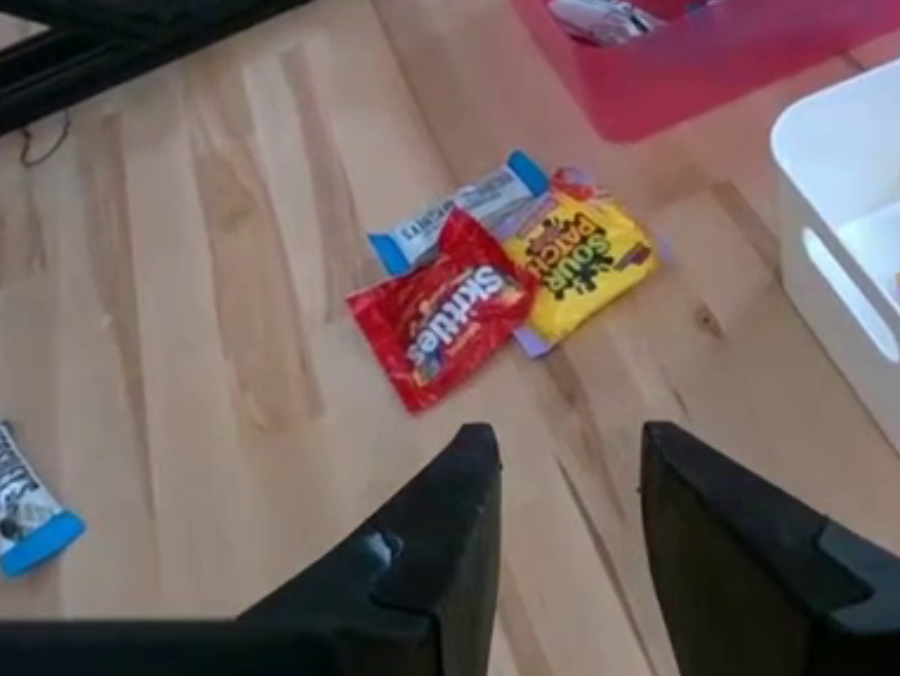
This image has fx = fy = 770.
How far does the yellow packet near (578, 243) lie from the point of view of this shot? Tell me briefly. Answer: Estimated at 347 mm.
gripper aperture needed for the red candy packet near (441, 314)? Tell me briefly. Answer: I'd estimate 74 mm.
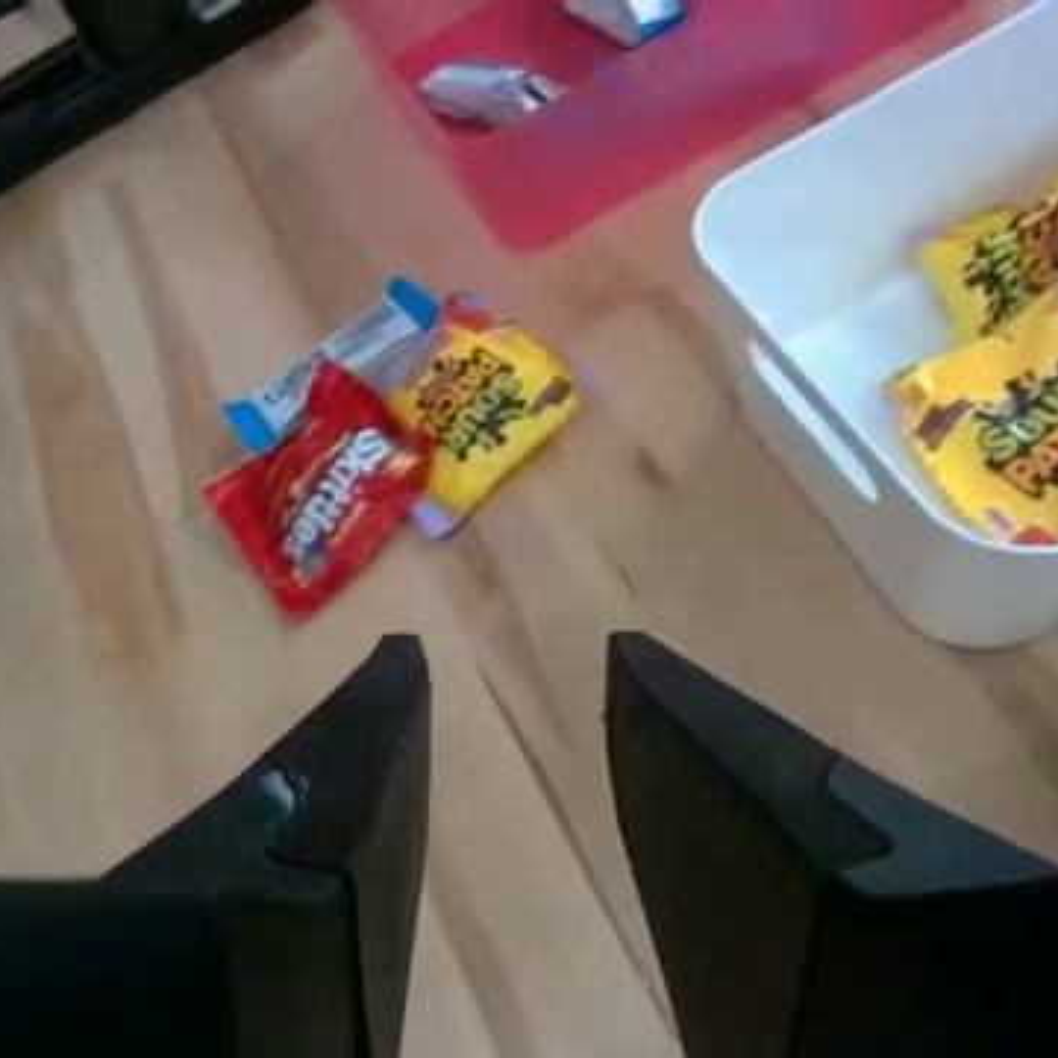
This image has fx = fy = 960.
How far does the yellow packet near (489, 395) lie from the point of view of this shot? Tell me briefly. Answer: Estimated at 340 mm.
